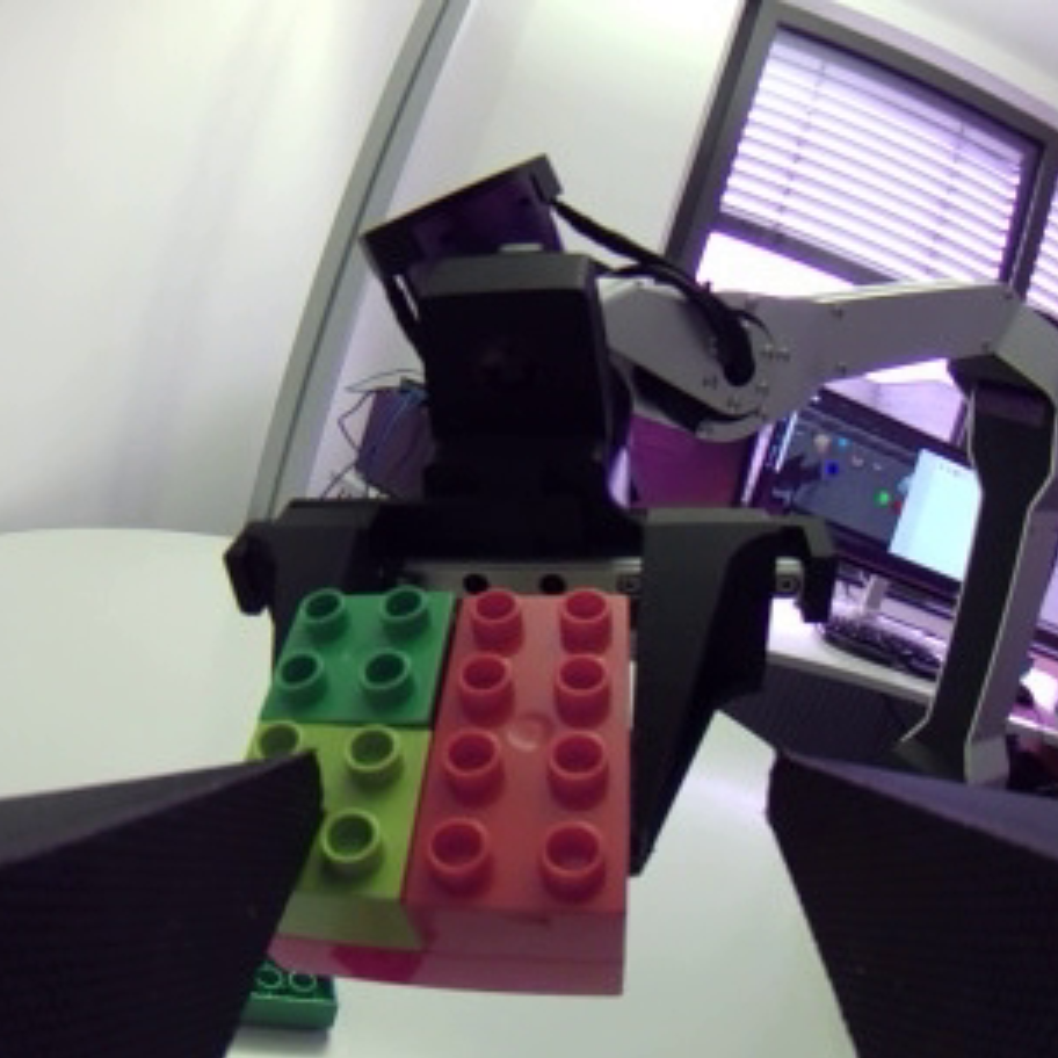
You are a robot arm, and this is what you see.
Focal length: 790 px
**Question:** Set the gripper width for the red block located at (516, 871): how wide is it?
**Answer:** roughly 2.9 centimeters

**Question:** For the log: distance between the lime-green square brick located at (346, 906) and the red block located at (516, 871)?
**Answer:** About 2.5 centimeters.

**Question:** What distance is the red block located at (516, 871) from the camera at?
**Answer:** Approximately 10.4 centimeters.

